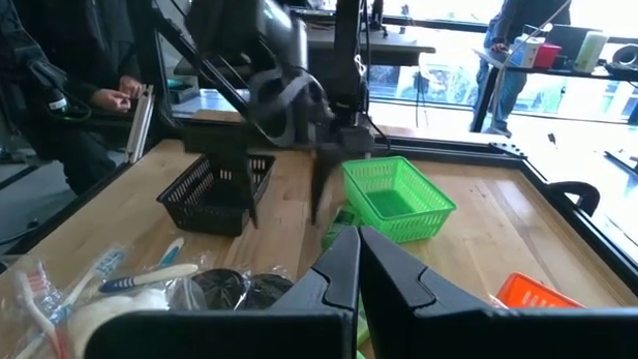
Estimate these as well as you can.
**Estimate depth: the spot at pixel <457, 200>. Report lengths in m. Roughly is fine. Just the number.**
0.54

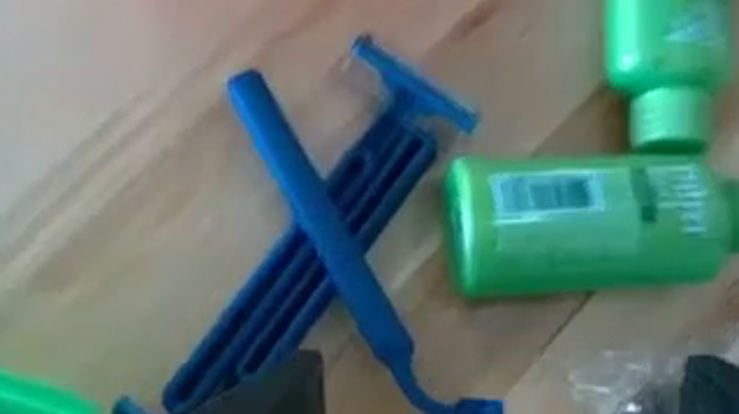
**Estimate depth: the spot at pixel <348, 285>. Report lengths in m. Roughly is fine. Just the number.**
0.19

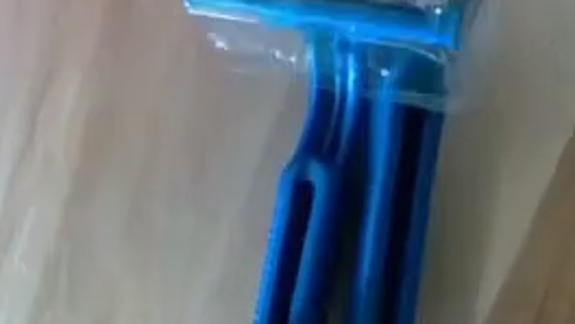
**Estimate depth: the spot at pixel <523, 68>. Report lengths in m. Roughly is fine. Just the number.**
0.11

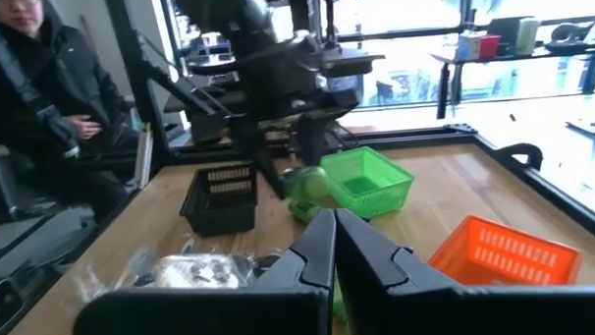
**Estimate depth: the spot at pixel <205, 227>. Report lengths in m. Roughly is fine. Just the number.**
0.47

